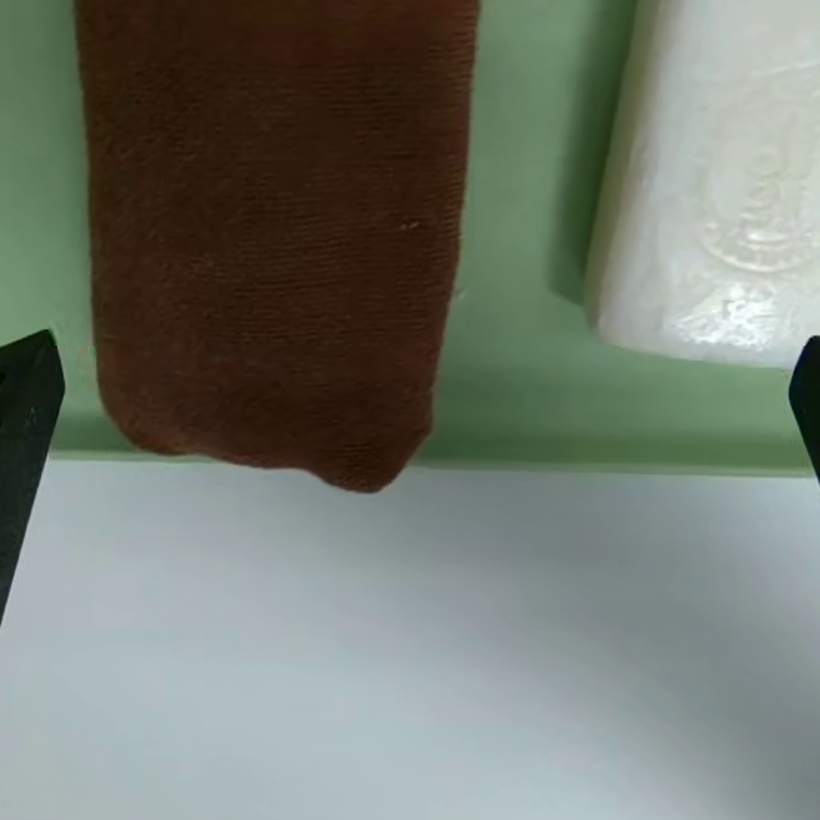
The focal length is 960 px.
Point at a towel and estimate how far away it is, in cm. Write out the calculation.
Location: (275, 152)
Edge pixels: (87, 183), (466, 183)
Size in pixels = 466 - 87 = 379 px
Real size: about 7.4 cm
Depth = focal length * real size / size in pixels = 960 * 7.4 / 379 = 18.7 cm
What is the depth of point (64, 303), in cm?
24.1
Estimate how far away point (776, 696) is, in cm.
27.5
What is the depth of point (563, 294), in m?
0.23
